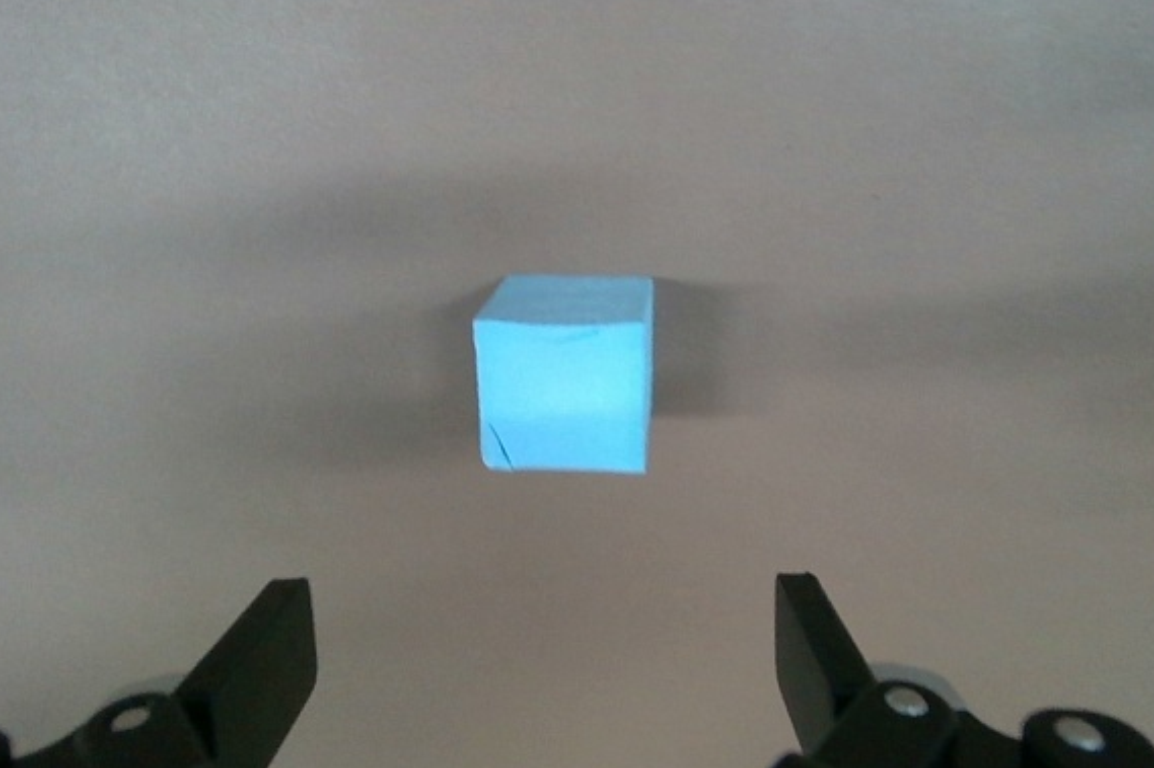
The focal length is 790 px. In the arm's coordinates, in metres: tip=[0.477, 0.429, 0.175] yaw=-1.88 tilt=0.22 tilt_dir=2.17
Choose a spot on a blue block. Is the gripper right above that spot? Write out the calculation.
Blue block: at (562, 341)
Where the gripper would land: (607, 383)
Offset right in the image: about -0.015 m
Offset up in the image: about 0.015 m
Image right, in the arm's axes = (cos(yaw), sin(yaw)) = (cos(-1.88), sin(-1.88)) = (-0.304, -0.953)
Image up, in the arm's axes = (-sin(yaw), cos(yaw)) = (0.953, -0.304)
Move = offset right * image right + offset up * image up = -0.015 * (-0.304, -0.953) + 0.015 * (0.953, -0.304) = (0.019, 0.010) m
Goal = tip + move = (0.477, 0.429) + (0.019, 0.010) = (0.496, 0.439) m
Distance to move = sqrt(0.019^2 + 0.010^2) = 0.021 m
Lined up (within 0.02 m)? 0.021 >= 0.02, so no
